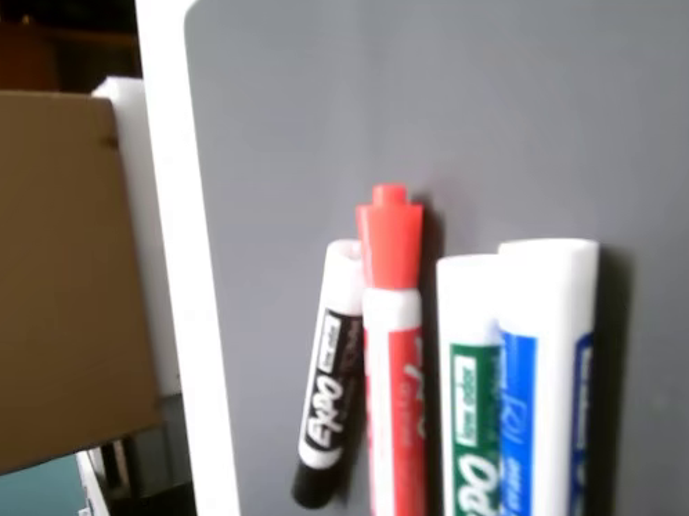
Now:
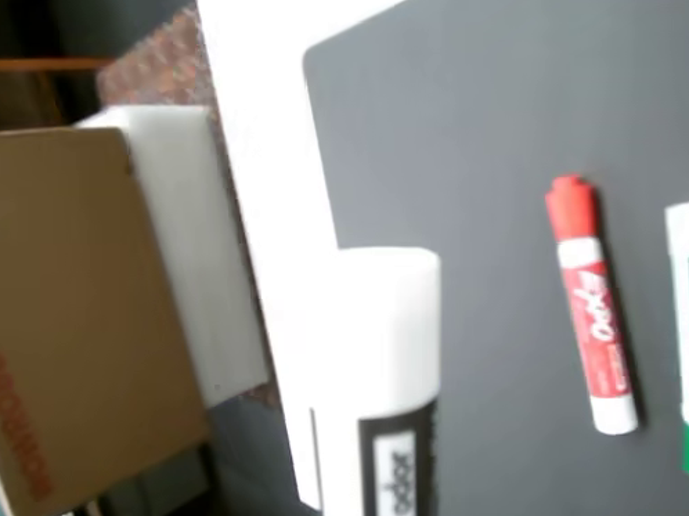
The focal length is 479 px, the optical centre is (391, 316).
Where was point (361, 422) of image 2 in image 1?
moved
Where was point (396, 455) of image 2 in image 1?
moved
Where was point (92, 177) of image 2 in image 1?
[70, 146]
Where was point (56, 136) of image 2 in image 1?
[38, 100]
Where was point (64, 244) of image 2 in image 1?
[30, 209]
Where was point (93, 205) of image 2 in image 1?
[67, 174]
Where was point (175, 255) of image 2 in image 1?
[148, 234]
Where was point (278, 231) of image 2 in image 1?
[178, 223]
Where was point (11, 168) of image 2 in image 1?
out of view
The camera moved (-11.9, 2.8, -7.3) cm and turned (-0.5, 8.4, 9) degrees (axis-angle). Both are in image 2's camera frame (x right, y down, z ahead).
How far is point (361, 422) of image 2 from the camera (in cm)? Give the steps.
In image 1: it moved, so can't triangulate
Estimated depth ~ 7.4 cm
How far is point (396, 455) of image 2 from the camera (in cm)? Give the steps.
In image 1: it moved, so can't triangulate
Estimated depth ~ 7.6 cm
